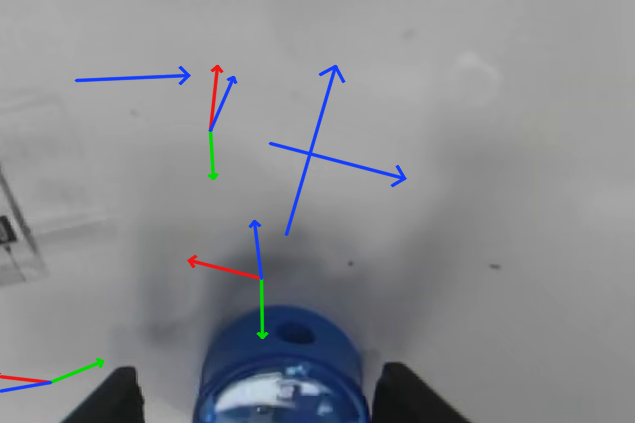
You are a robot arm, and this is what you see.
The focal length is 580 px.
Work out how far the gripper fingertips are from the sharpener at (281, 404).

1 centimetre.

